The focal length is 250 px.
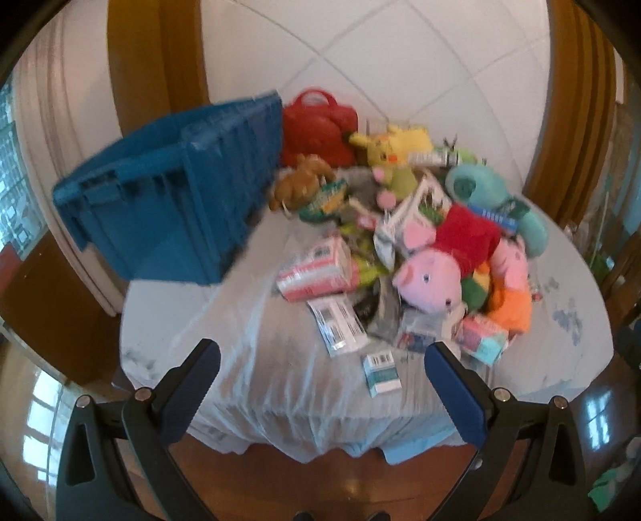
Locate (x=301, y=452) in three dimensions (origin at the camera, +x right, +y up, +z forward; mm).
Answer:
(-47, -440, 479)

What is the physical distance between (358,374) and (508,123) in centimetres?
122.8

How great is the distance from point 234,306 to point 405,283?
0.30 meters

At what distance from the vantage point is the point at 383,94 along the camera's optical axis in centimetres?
74.3

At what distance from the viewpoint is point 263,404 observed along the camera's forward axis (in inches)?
12.30

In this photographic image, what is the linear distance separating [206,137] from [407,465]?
47.51 inches

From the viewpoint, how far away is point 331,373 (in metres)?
0.35

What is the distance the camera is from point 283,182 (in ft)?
1.94

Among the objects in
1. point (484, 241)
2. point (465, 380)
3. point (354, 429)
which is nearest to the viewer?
point (465, 380)

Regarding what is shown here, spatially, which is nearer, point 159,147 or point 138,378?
point 138,378

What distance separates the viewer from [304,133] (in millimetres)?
716

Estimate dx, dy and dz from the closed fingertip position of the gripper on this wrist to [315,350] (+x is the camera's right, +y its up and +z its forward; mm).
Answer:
(-8, -90, 244)

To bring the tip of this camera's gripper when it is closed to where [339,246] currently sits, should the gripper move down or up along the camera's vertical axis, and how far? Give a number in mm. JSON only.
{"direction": "up", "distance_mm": 76}

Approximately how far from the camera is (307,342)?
0.39 meters

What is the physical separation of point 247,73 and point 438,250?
903mm

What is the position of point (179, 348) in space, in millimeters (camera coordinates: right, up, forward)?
(-251, -139, 372)

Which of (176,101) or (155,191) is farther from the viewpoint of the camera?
(176,101)

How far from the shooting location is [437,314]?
1.061ft

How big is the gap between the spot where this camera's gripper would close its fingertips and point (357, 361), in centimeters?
26.0

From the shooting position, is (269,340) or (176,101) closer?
(269,340)

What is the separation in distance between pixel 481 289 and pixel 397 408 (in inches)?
9.37

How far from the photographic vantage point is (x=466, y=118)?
30.02 inches

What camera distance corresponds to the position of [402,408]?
30.5cm

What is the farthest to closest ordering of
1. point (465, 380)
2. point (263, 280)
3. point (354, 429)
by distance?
point (263, 280)
point (354, 429)
point (465, 380)

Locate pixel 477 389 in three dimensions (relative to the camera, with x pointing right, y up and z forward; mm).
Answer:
(58, -44, 70)

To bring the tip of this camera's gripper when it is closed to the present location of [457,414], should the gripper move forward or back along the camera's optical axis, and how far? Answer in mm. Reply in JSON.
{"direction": "back", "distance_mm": 56}

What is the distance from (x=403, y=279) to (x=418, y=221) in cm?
11.6
